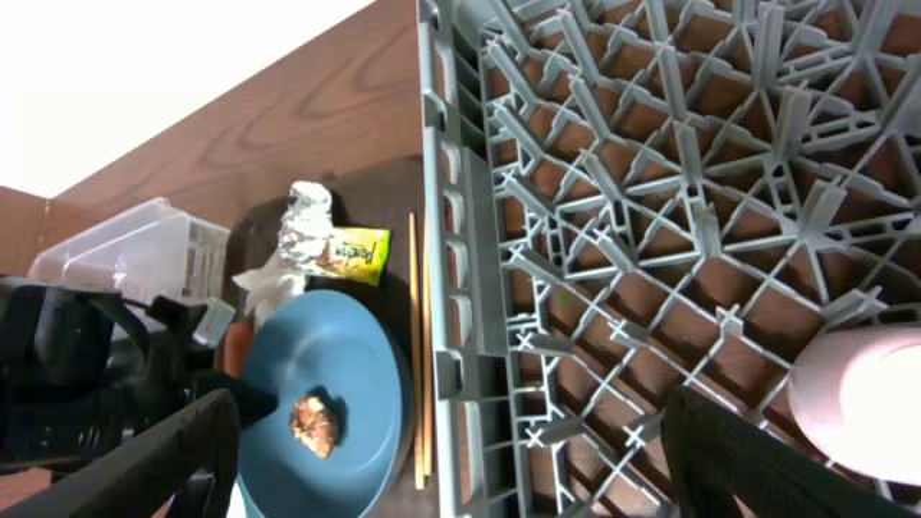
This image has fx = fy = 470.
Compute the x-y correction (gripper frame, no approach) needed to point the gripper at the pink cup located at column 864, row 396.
Right 0.154 meters, down 0.050 meters.
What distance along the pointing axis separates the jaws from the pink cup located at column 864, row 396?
0.067 meters.
